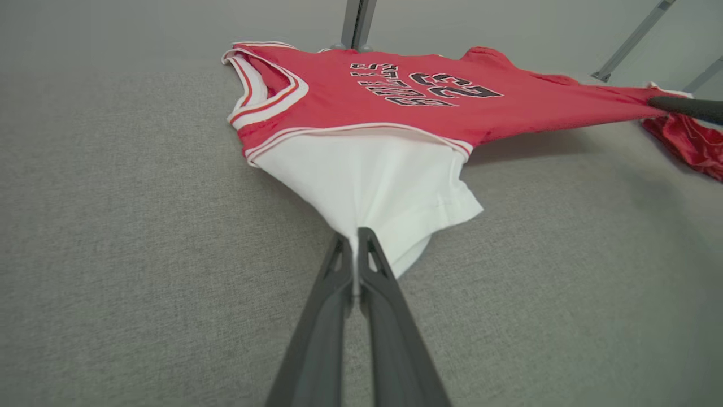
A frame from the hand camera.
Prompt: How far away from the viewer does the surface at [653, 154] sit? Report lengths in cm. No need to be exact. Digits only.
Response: 38

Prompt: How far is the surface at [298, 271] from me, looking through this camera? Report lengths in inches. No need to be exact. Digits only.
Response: 7

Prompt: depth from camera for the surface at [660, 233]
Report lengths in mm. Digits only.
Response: 280

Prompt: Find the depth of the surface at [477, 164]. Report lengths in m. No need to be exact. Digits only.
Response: 0.26

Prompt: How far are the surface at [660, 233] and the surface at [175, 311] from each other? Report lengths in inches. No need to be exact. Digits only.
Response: 17

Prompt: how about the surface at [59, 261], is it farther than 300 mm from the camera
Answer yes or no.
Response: No.

